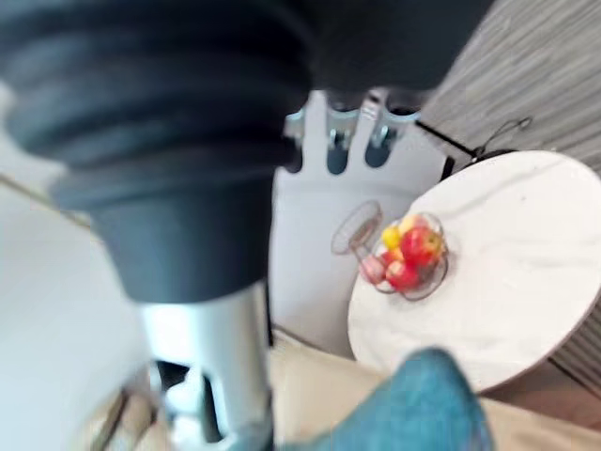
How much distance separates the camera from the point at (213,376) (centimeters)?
approximately 7.0 centimeters
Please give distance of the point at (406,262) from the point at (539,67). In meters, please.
approximately 1.293 meters
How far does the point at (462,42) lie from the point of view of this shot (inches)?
approximately 3.0 inches
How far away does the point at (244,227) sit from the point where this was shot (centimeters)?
approximately 5.3 centimeters
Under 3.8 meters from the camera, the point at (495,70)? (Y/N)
Y
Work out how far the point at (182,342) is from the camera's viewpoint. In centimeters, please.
approximately 6.0 centimeters
